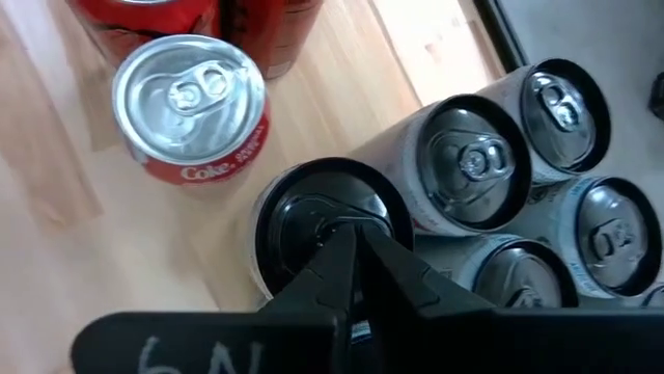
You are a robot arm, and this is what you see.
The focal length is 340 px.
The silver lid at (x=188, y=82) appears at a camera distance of 12.3 centimeters.
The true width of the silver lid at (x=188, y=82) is 5.3 centimeters.
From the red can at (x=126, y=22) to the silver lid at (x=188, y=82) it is 4.3 centimeters.
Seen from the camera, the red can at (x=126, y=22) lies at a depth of 13.4 centimeters.
